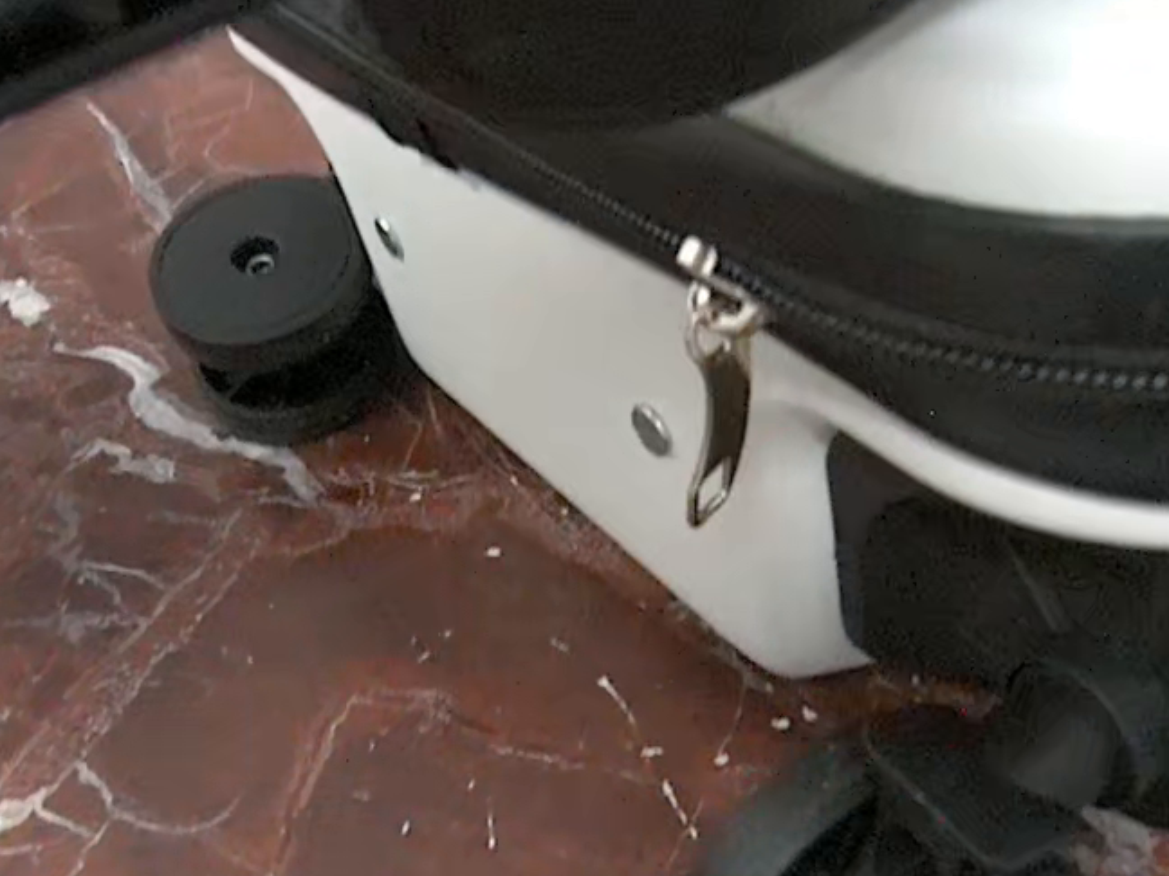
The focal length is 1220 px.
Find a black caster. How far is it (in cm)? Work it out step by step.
Position in the image: (260, 276)
Edges: (221, 185), (324, 435)
Size in the image = sqrt((324 - 221)^2 + (435 - 185)^2) = 270 px
Physical size: about 7.4 cm
Depth = focal length * physical size / size in the image = 1220 * 7.4 / 270 = 33.4 cm
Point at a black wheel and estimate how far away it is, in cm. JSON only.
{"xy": [778, 855], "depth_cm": 17.0}
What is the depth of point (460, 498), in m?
0.314
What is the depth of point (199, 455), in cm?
34.3
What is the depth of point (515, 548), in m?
0.299
